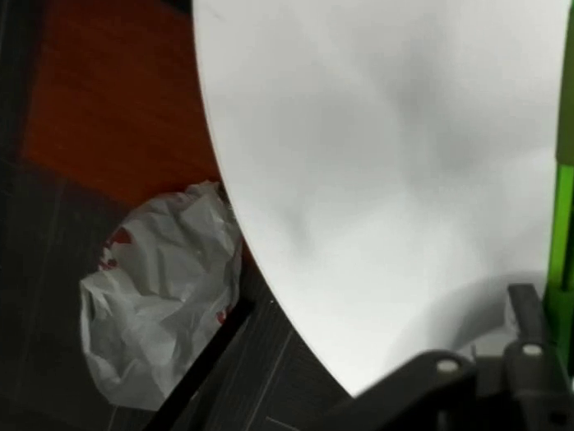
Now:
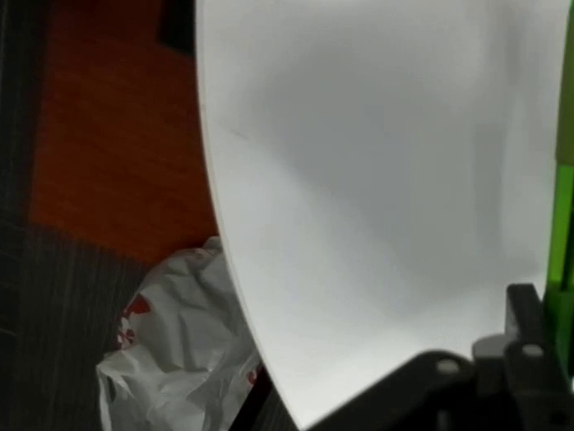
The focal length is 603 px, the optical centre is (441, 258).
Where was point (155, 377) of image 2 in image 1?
[132, 298]
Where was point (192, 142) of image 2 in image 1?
[180, 94]
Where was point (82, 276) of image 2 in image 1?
[68, 214]
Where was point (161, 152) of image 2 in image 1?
[150, 101]
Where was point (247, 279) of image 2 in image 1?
[215, 124]
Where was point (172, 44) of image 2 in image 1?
out of view
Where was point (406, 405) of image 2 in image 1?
on the gripper
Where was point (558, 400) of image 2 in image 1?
on the gripper
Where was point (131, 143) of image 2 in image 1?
[122, 91]
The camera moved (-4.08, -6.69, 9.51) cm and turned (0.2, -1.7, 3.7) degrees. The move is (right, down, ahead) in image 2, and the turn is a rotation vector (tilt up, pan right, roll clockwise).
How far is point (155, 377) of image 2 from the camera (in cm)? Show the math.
In image 1: (132, 298)
Lens distortion: small
Corrected for the turn = (132, 298) rotated by (-0.2, 1.7, -3.7) degrees = (157, 319)
Parallax in y = 319 − 377 = -58 px
Pixels from centre = 319 − 258 = 61 px
Depth = (focal length × move down − pixels from centre × move ahead) / parallax = (603 × (-6.69) − 61 × 9.51) / (-58) = (-4034.07 − 580.11) / (-58) = -4614.18 / (-58) = 79.6 cm
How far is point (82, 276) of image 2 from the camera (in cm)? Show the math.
In image 1: (68, 214)
Lens distortion: small
Corrected for the turn = (68, 214) rotated by (-0.2, 1.7, -3.7) degrees = (90, 240)
Parallax in y = 240 − 276 = -36 px
Pixels from centre = 240 − 258 = -18 px
Depth = (focal length × move down − pixels from centre × move ahead) / parallax = (603 × (-6.69) − (-18) × 9.51) / (-36) = (-4034.07 − (-171.18)) / (-36) = -3862.89 / (-36) = 107.3 cm
